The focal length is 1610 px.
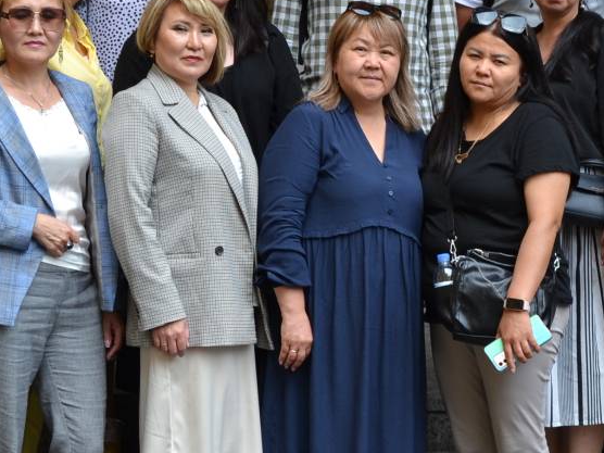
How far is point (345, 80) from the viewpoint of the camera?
14.2 feet

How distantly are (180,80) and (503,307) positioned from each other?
1.05 metres

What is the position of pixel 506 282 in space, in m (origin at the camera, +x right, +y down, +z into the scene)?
(0.53, 0.15, 4.17)

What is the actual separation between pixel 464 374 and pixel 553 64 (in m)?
0.91

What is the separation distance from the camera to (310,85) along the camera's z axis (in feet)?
16.5

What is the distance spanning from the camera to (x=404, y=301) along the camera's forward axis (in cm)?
431

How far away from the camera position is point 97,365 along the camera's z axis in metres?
4.35

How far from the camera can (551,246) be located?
13.7 feet

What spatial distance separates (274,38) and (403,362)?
1.08 metres

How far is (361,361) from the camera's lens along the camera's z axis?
4309 mm

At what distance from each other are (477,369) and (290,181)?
0.71 meters

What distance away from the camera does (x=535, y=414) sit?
13.9 feet

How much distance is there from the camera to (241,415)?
4306 millimetres

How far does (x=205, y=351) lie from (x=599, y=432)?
1.22 meters

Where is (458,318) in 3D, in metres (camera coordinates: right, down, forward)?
(0.41, 0.24, 4.15)

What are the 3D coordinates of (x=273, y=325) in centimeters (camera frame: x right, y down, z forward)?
(-8, 27, 439)

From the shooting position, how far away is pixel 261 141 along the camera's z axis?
464 centimetres

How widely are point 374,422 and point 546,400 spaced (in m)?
0.51
